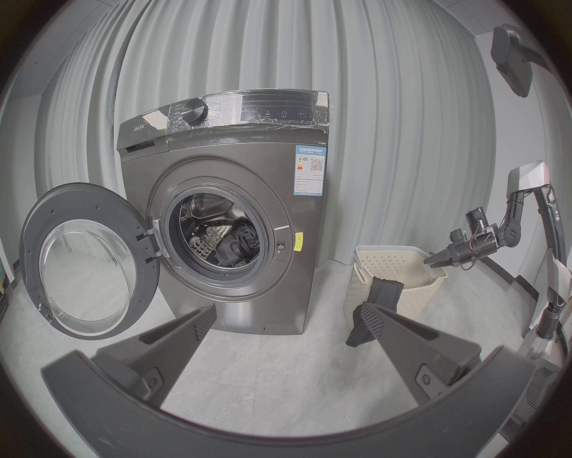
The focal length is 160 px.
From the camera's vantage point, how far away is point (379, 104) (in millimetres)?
656

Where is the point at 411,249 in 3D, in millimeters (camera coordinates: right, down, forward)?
(630, 107, 641)

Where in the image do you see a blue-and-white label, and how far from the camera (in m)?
(310, 171), 0.330 m

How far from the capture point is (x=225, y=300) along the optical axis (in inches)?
19.47

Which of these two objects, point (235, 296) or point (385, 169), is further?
point (385, 169)

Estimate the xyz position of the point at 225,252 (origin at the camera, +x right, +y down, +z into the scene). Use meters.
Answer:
(-0.224, 0.093, 0.552)

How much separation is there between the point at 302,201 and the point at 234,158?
183mm

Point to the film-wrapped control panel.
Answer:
(286,112)

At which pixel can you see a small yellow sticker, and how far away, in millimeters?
[298, 240], 398 millimeters

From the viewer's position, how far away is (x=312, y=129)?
0.29m

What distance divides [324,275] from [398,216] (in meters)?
0.68

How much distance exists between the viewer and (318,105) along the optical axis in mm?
270

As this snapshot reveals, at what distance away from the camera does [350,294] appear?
2.093 feet

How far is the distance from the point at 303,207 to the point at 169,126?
38.1 centimetres

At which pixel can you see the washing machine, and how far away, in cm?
(307, 274), 44.6 cm

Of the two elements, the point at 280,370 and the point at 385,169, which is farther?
the point at 385,169

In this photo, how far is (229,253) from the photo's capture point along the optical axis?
55.2 cm

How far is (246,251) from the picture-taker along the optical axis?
0.60 m

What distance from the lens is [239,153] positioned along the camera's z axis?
0.31m

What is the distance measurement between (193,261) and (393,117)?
1.26 meters
